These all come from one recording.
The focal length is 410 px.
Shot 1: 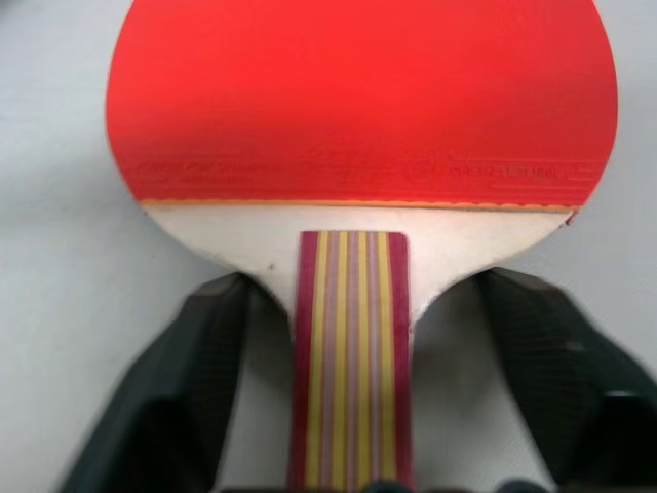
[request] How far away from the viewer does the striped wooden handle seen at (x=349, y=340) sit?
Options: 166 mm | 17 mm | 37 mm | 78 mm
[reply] 78 mm
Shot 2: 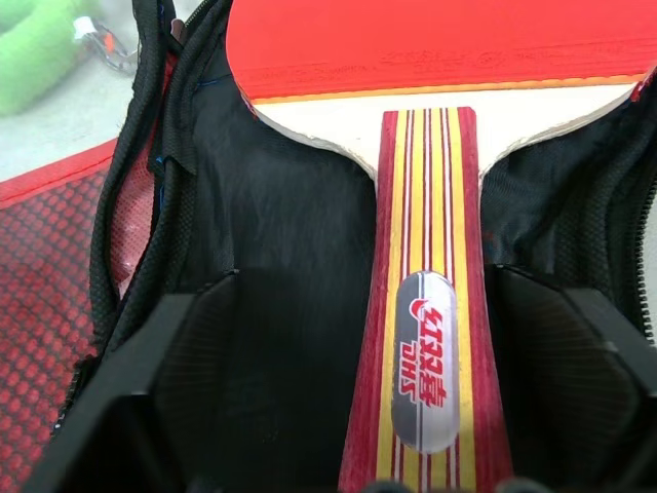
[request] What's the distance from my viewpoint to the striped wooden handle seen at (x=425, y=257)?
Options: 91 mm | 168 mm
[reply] 91 mm
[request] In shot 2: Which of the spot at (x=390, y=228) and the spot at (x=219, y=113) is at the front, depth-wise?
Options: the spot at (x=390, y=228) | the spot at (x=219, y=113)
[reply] the spot at (x=390, y=228)
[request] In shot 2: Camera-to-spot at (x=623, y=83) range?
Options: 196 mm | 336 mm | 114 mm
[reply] 114 mm
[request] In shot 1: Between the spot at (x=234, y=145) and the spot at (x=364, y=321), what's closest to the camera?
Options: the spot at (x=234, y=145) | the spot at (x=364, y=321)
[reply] the spot at (x=364, y=321)
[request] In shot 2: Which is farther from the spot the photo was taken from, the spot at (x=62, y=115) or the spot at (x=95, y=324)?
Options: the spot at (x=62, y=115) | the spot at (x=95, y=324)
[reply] the spot at (x=62, y=115)
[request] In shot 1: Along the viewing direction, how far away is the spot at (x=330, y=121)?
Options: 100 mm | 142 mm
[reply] 100 mm
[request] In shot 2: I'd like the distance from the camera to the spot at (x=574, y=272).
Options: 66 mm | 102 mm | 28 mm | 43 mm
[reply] 102 mm
